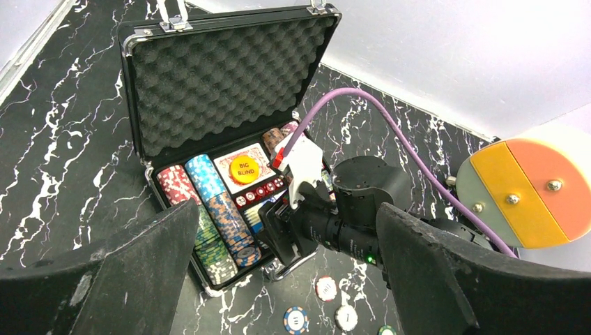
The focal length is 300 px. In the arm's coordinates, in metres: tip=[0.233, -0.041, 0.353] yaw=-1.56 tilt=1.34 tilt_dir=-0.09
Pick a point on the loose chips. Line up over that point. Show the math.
Loose chips: pixel (326, 287)
Where the gripper would land: (186, 275)
Offset right in the picture ≈ 0.230 m
Offset up in the picture ≈ -0.007 m
Picture right, in the arm's axes = (cos(yaw), sin(yaw)) = (cos(-1.56), sin(-1.56)) = (0.011, -1.000)
Picture up, in the arm's axes = (-sin(yaw), cos(yaw)) = (1.000, 0.011)
Move = offset right × picture right + offset up × picture up = 0.230 × (0.011, -1.000) + (-0.007) × (1.000, 0.011) = (-0.004, -0.230) m
Target = tip + move = (0.233, -0.041) + (-0.004, -0.230) = (0.229, -0.271) m
Length of the move = √((-0.004)² + (-0.230)²) = 0.230 m
Lined up to begin with (within 0.02 m)? 0.230 ≥ 0.02, so no
